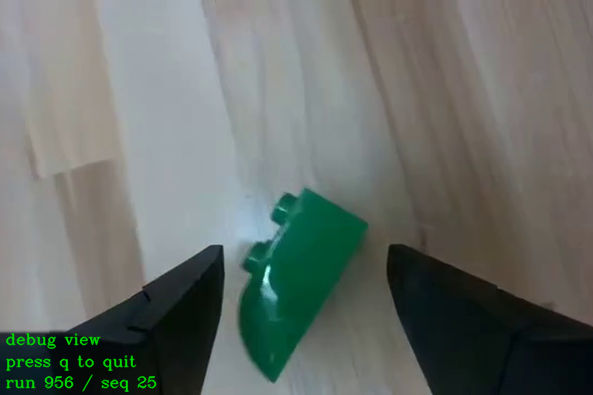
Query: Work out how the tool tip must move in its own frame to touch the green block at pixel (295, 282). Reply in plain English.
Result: 0.1 in left, 0.0 in down and 0.4 in back from the fingertips.
